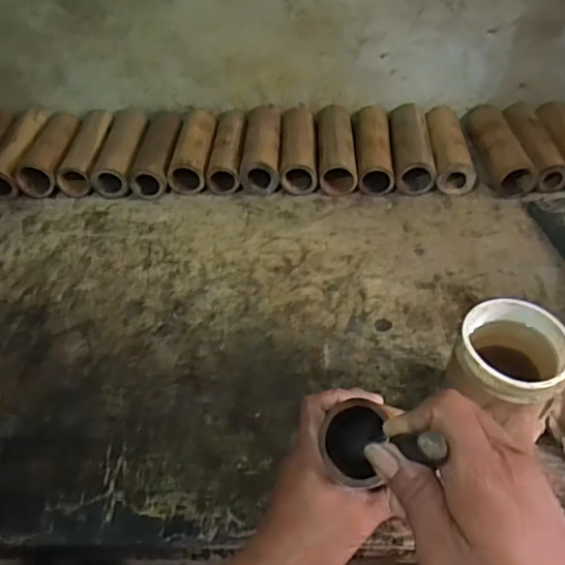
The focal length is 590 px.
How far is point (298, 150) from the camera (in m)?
0.89
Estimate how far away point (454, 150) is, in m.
0.88
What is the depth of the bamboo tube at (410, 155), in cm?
90.9
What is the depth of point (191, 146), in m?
0.89
